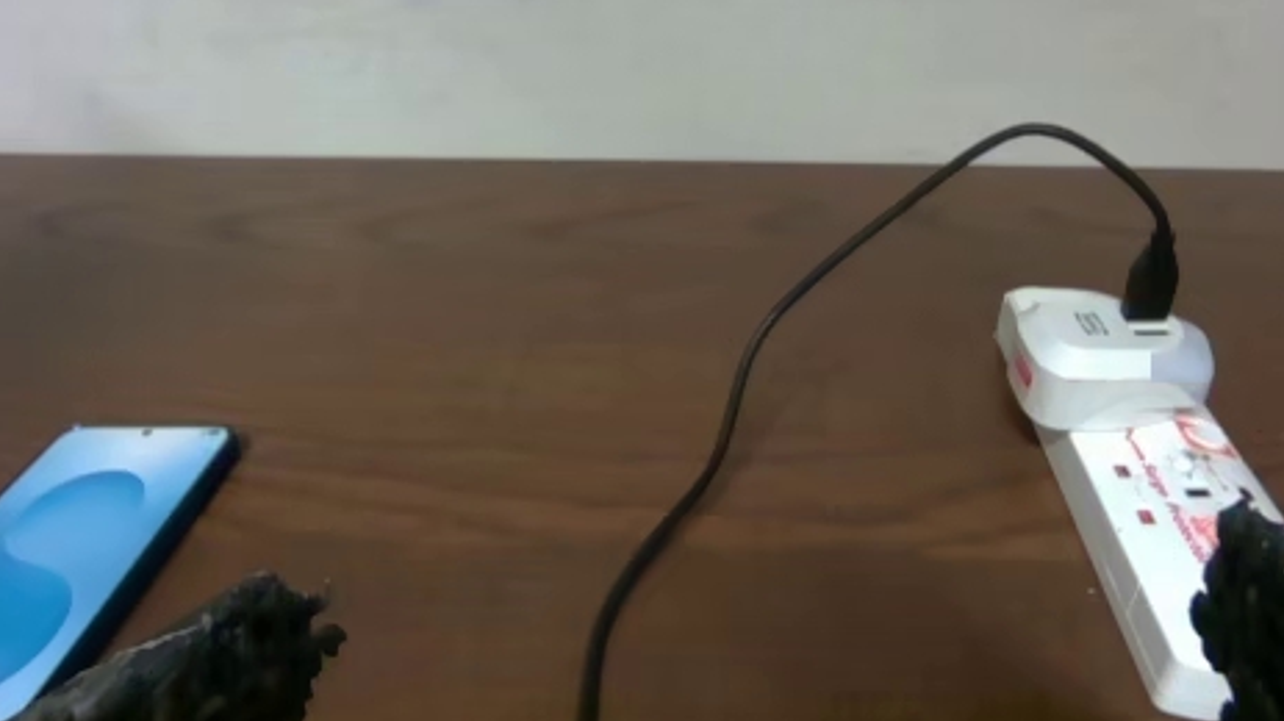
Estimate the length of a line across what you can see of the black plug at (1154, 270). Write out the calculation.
Actual span ~ 3.4 cm
Endpoints: (1144, 320), (1162, 231)
Apparent span = sqrt((1162 - 1144)**2 + (320 - 231)**2) = 91 px
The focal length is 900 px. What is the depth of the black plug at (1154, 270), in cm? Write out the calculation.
Distance = focal length * actual span / apparent span = 900 * 3.4 / 91 = 33.6 cm
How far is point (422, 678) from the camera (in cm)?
27.6
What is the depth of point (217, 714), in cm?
8.0
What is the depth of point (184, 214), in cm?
54.9
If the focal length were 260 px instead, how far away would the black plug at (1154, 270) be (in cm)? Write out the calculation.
Distance = focal length * actual span / apparent span = 260 * 3.4 / 91 = 9.7 cm
